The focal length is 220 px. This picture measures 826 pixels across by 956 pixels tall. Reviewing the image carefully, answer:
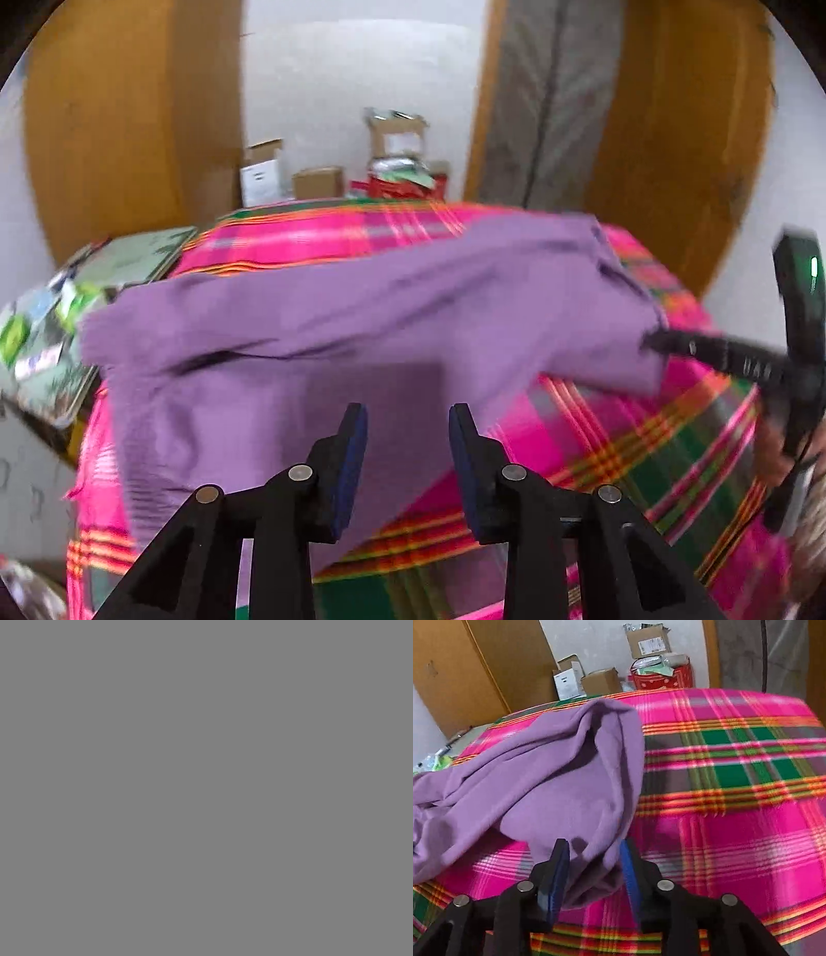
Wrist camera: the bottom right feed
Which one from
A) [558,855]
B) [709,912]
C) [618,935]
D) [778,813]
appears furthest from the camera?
[778,813]

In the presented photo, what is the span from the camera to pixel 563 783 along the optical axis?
0.168 metres

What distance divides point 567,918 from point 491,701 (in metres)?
1.086

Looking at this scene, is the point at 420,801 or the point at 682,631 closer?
the point at 420,801

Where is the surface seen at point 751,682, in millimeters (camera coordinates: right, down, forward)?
(966, -734, 1200)

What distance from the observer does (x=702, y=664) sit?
1006 millimetres

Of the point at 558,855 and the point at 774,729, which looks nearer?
the point at 558,855

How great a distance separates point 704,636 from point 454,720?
5.181 ft

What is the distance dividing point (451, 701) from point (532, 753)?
126.5 centimetres

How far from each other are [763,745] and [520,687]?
1.130 m

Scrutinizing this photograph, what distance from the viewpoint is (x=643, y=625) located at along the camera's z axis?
924 millimetres

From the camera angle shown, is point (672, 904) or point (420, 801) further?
point (420, 801)

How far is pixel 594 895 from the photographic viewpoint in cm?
13.3

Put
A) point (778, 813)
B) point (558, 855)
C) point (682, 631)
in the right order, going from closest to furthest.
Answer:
point (558, 855), point (778, 813), point (682, 631)

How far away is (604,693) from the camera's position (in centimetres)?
105.2

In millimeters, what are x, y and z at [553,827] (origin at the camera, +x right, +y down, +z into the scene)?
(-49, 30, 154)

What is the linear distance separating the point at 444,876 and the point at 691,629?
4.369 ft

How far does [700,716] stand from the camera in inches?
12.08

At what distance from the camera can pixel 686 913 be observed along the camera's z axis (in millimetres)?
64

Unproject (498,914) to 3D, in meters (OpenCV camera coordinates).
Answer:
(-0.039, 0.043, 0.055)

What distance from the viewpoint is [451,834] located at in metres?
0.191

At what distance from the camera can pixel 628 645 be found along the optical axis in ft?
3.423

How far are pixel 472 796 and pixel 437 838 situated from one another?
0.236 ft
